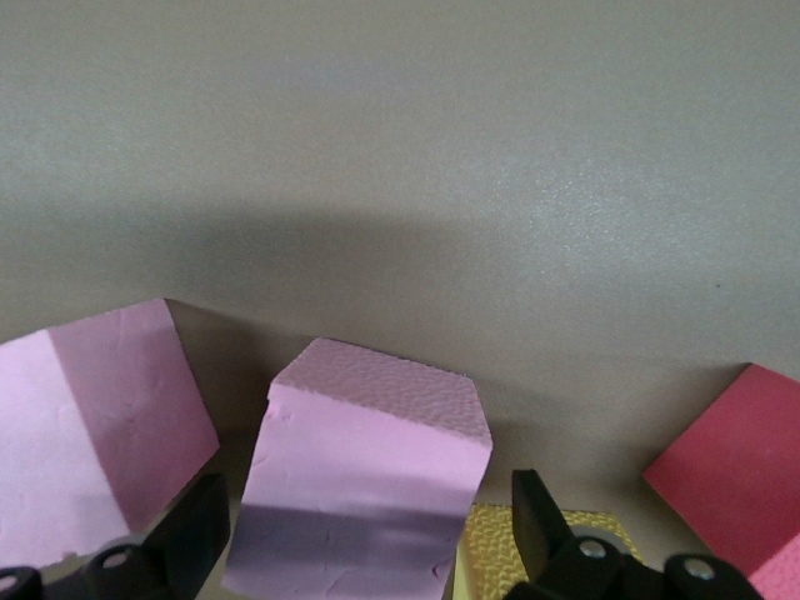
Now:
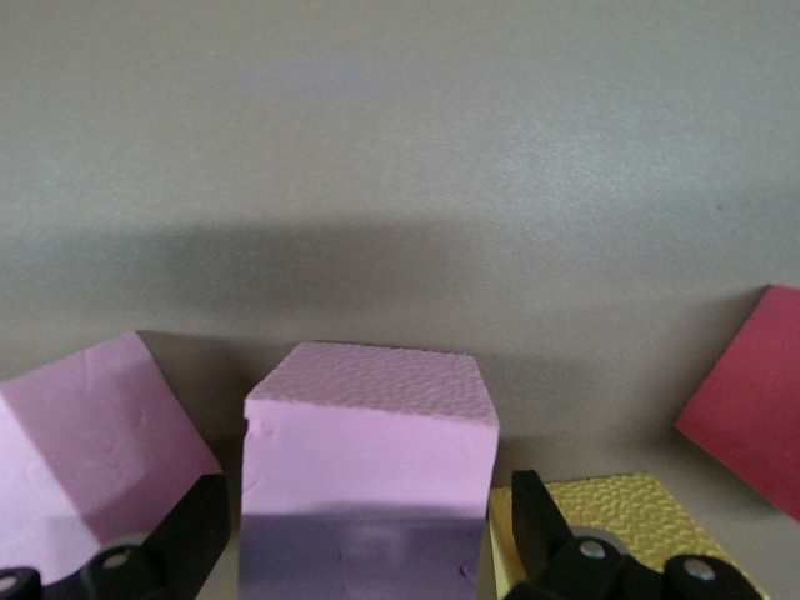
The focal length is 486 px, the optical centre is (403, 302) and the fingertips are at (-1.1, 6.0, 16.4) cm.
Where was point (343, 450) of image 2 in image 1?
[351, 444]
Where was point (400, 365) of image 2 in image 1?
[407, 375]
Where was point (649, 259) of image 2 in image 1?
[647, 320]
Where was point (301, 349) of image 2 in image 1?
[317, 344]
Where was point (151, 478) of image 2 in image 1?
[161, 439]
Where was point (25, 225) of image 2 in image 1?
[81, 182]
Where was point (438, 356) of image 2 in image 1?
[440, 373]
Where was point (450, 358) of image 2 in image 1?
[451, 377]
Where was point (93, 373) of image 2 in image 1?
[124, 331]
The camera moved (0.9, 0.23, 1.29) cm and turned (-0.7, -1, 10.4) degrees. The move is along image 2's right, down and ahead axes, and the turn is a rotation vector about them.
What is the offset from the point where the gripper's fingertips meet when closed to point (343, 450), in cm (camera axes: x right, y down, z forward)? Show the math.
Same point in image 1: (351, 444)
Lens distortion: small
Without the rotation = (351, 444) rotated by (0.7, 1, -10.4) degrees = (385, 444)
Parallax in x = 385 - 343 = 42 px
Pixels from centre = 385 - 403 = -18 px
Depth = (focal length · move right - pixels from centre · move ahead) / parallax = (486 · 0.9 - (-18) · 1.29) / 42 = (437.4 - (-23.22)) / 42 = 460.62 / 42 = 11.0 cm
Right of the camera = (x - centre x) · depth / focal length = (343 - 403) · 11.0 / 486 = -1.4 cm
Down from the camera = (y - centre y) · depth / focal length = (450 - 302) · 11.0 / 486 = 3.3 cm
Offset = (right, down, depth) - fingertips = (-1.4, 3.3, 11.0) - (-1.1, 6.0, 16.4) = (-0.3, -2.7, -5.4) cm
Between the fingers? no
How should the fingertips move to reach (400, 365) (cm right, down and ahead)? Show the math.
Same point in image 1: (407, 375)
Lens distortion: small
Without the rotation = (407, 375) rotated by (0.7, 1, -10.4) degrees = (428, 366)
Parallax in x = 428 - 400 = 28 px
Pixels from centre = 428 - 403 = 25 px
Depth = (focal length · move right - pixels from centre · move ahead) / parallax = (486 · 0.9 - 25 · 1.29) / 28 = (437.4 - 32.25) / 28 = 405.15 / 28 = 14.5 cm
Right of the camera = (x - centre x) · depth / focal length = (400 - 403) · 14.5 / 486 = -0.1 cm
Down from the camera = (y - centre y) · depth / focal length = (365 - 302) · 14.5 / 486 = 1.9 cm
Offset = (right, down, depth) - fingertips = (-0.1, 1.9, 14.5) - (-1.1, 6.0, 16.4) = (1.0, -4.1, -1.9) cm
Between the fingers? no
